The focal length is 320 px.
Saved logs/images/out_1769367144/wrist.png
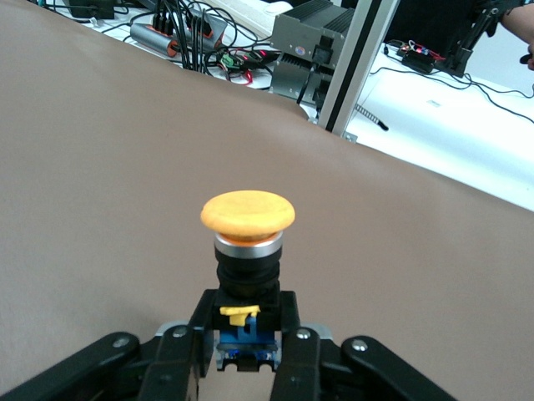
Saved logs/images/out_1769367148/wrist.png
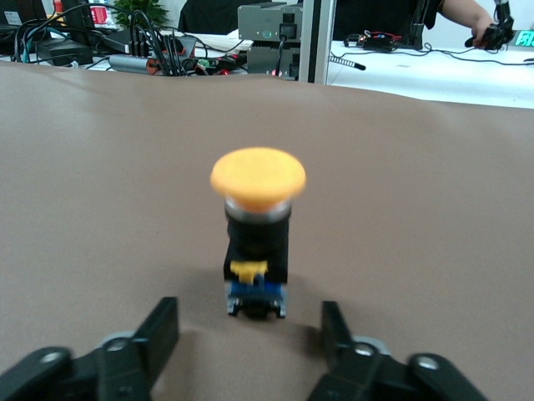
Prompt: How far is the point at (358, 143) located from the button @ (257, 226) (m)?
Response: About 0.246 meters

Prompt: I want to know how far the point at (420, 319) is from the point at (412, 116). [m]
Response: About 0.325 meters

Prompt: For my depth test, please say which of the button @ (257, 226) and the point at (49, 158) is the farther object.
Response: The point at (49, 158)

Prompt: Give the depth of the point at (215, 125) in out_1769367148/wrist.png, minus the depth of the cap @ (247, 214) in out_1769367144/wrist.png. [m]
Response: 0.251 meters

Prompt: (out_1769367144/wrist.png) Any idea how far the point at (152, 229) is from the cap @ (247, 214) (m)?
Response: About 0.193 meters

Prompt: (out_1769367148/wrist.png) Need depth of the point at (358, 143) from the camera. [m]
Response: About 0.338 meters

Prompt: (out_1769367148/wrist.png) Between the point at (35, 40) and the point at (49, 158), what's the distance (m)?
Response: About 0.672 meters

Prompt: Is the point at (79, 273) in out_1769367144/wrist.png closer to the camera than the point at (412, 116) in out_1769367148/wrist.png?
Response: Yes

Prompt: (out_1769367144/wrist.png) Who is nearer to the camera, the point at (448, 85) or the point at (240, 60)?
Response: The point at (240, 60)

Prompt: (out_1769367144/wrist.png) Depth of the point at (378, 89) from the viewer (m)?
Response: About 0.736 meters

